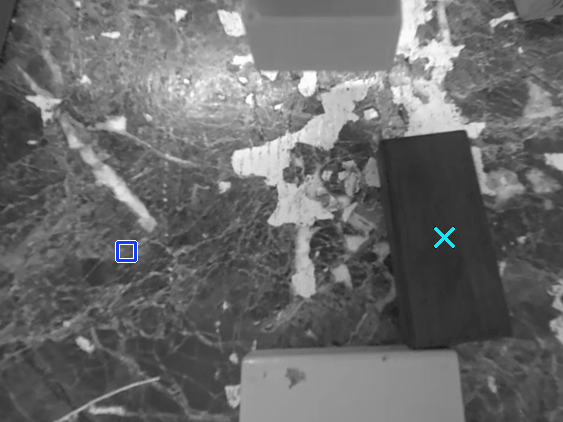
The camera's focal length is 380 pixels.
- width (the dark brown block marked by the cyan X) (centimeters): 3.0
